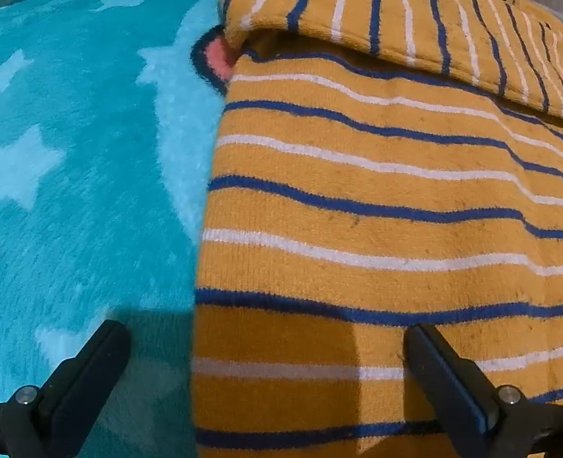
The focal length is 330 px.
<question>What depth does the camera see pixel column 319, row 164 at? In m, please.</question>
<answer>0.124 metres.</answer>
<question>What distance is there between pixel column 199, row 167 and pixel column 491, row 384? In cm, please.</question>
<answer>13.2 centimetres.</answer>
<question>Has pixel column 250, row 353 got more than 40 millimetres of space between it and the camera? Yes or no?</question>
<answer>Yes.</answer>
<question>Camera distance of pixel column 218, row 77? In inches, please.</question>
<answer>6.2 inches.</answer>
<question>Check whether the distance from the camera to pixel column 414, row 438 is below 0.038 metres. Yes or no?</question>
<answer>No.</answer>
